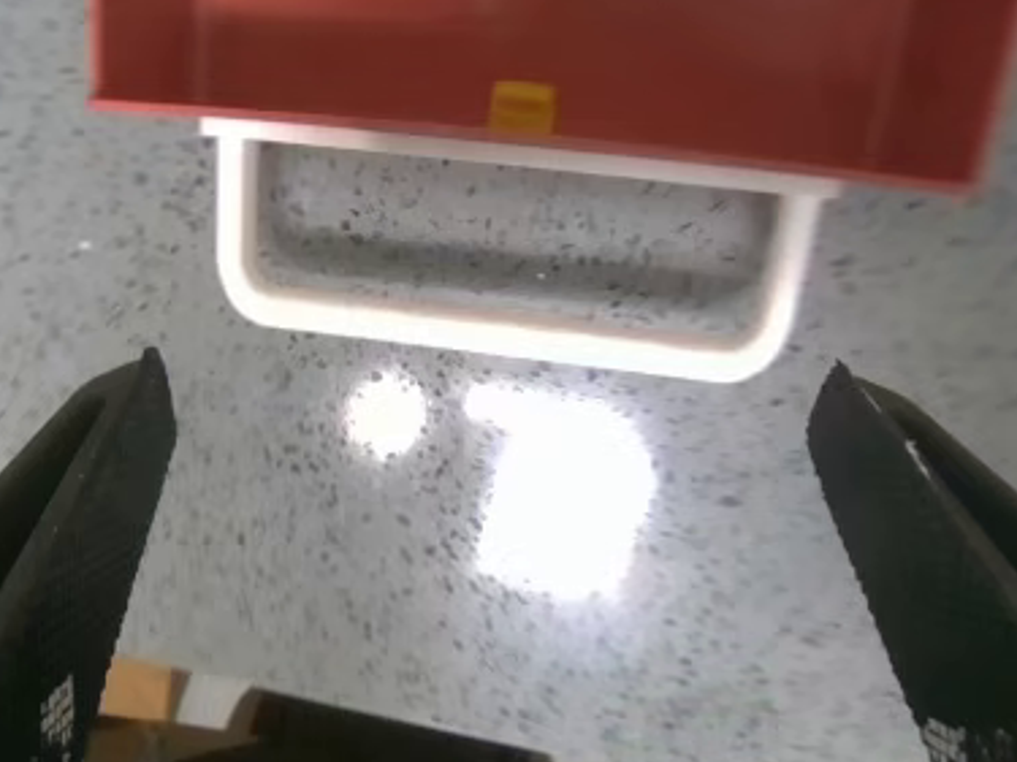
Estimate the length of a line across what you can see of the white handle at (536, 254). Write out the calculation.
True size ≈ 14.8 cm
Endpoints: (218, 221), (801, 283)
Size in the image = √((801 − 218)² + (283 − 221)²) = 586 px
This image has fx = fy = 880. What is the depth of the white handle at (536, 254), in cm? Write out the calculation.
Depth = focal length × true size ÷ size in the image = 880 × 14.8 ÷ 586 = 22.2 cm
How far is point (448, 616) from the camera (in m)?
0.302
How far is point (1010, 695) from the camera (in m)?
0.081
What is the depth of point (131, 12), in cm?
20.9
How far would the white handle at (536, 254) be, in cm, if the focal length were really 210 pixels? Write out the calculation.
Depth = focal length × true size ÷ size in the image = 210 × 14.8 ÷ 586 = 5.3 cm
